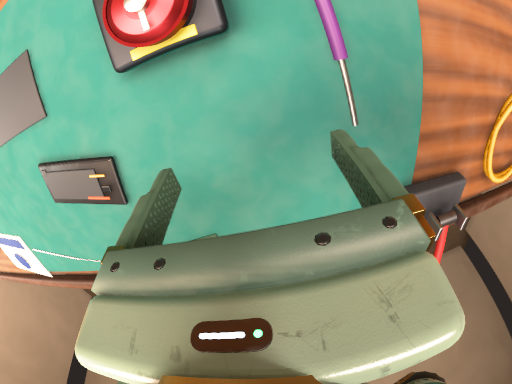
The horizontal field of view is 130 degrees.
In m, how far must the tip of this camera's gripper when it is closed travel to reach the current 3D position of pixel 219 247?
0.094

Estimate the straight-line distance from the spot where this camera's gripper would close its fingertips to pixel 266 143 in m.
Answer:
0.092

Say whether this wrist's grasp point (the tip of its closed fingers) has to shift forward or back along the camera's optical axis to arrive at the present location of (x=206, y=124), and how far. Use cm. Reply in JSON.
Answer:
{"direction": "forward", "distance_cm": 6.9}

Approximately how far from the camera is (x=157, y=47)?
144 mm

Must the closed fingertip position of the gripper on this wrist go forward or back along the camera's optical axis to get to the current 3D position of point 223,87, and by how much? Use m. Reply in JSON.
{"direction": "forward", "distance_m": 0.047}

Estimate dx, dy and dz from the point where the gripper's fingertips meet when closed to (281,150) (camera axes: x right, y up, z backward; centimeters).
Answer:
(3.1, 2.4, -9.1)

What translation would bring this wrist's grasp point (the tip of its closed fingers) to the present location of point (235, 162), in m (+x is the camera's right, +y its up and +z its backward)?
(-0.019, 0.012, -0.097)

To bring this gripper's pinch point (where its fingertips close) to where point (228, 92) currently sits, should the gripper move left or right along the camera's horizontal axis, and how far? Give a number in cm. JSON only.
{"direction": "left", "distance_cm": 2.3}

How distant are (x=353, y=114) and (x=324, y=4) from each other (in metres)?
0.117

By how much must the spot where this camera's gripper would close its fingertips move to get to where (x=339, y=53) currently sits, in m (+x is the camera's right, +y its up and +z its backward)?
(0.082, 0.109, -0.023)

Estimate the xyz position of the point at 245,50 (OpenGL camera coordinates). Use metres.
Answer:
(-0.010, 0.129, -0.178)

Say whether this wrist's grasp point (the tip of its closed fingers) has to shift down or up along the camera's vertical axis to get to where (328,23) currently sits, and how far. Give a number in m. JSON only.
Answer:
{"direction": "up", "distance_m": 0.131}

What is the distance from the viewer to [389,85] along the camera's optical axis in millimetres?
196

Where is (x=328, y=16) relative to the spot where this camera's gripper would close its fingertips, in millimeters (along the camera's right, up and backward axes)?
(69, 137, -2)

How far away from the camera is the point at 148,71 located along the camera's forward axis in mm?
182

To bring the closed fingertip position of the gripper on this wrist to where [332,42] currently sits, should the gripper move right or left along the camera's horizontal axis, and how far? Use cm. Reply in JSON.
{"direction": "right", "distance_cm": 7.5}

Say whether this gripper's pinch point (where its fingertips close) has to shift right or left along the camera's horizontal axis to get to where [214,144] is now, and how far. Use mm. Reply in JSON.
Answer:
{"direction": "left", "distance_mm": 41}

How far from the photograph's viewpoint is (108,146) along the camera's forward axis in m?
0.225
